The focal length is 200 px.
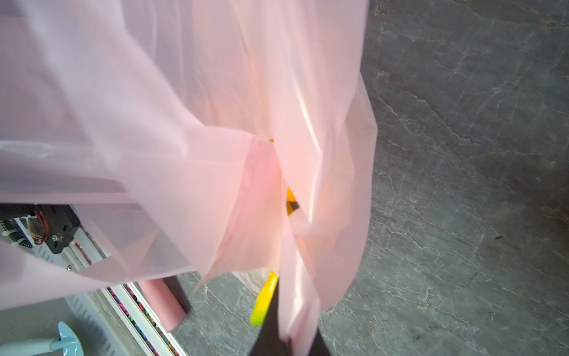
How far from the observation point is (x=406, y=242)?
19.6cm

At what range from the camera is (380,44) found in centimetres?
19.1

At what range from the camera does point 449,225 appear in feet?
0.61

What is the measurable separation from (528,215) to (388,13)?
0.684 feet

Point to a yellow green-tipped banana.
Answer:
[262, 303]

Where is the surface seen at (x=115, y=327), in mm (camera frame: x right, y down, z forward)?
(-257, 212, 320)

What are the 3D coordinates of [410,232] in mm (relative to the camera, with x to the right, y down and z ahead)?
(122, 49, 194)

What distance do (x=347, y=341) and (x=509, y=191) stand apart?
0.20 metres

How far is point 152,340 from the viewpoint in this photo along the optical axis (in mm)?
302

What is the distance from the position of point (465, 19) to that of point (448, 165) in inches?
4.77

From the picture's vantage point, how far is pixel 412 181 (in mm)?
191

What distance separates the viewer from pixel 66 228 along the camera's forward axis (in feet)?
1.10

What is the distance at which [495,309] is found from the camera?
7.06 inches

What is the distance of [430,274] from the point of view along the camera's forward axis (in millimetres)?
192

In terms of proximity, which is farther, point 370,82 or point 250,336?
point 250,336

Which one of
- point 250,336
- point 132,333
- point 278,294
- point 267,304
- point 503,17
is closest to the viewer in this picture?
point 278,294

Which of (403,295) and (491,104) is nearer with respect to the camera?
(491,104)

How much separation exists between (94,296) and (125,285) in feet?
0.20
